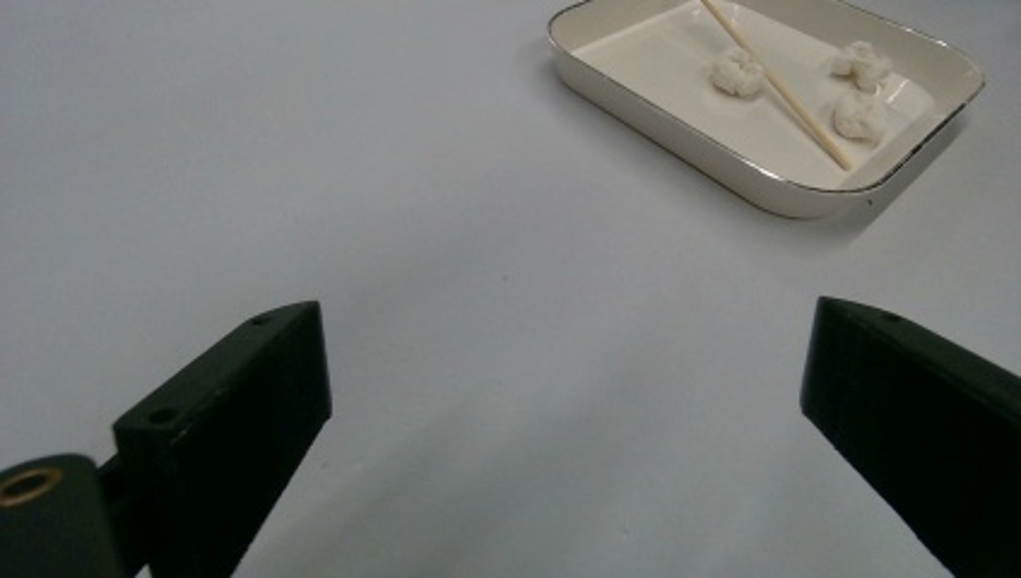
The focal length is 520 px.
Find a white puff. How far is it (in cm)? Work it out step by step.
Location: (738, 75)
Edges: (711, 72), (762, 72)
Span in the image = 762 - 711 = 51 px
Physical span ~ 2.1 cm
Depth = focal length * physical span / span in the image = 520 * 2.1 / 51 = 21.4 cm
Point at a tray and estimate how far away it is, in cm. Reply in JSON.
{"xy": [636, 49], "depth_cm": 25.3}
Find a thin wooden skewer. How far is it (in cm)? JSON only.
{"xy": [795, 104], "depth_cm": 22.5}
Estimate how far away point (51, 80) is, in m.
0.218
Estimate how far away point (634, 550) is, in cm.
11.8
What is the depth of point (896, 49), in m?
0.247
